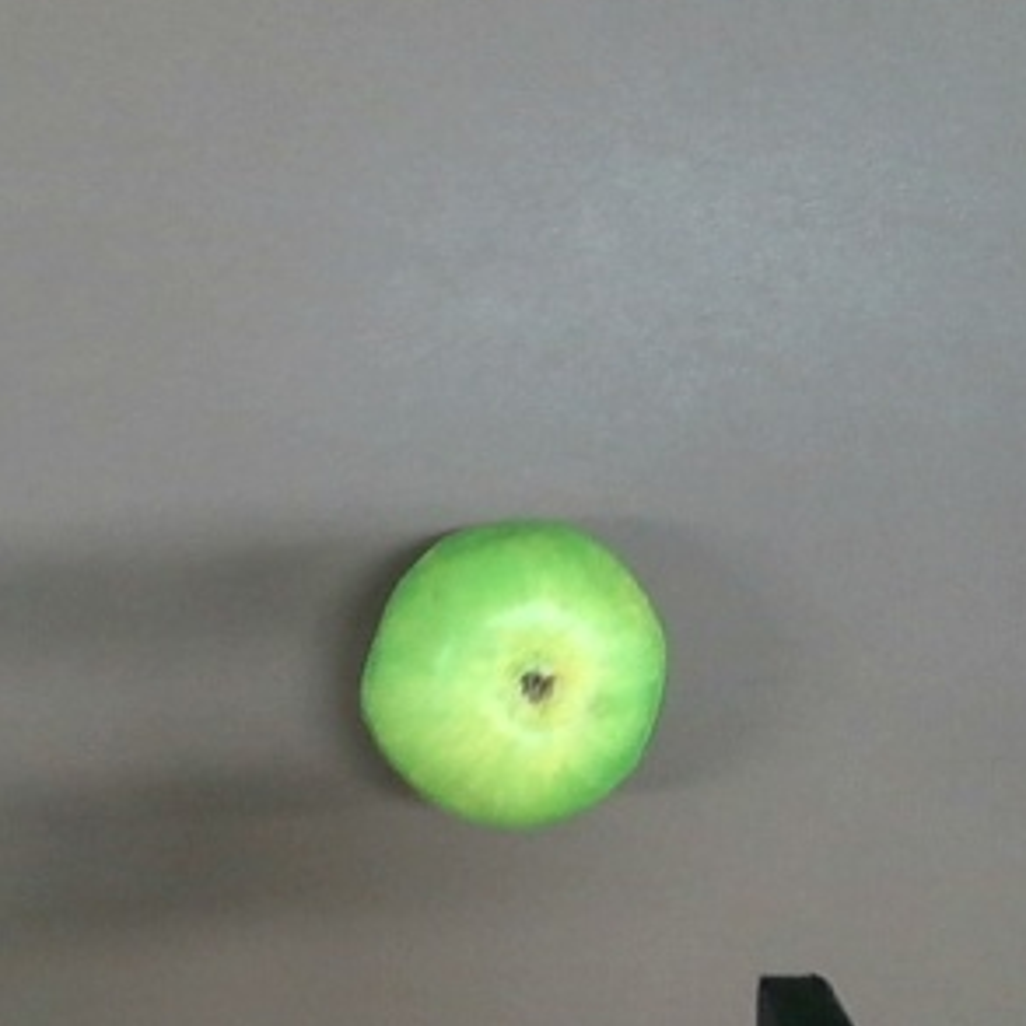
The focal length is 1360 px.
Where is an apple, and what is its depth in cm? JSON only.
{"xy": [516, 674], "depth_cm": 33.6}
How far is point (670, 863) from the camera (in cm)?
39.4
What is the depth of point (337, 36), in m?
0.373
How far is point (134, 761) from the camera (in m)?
0.392
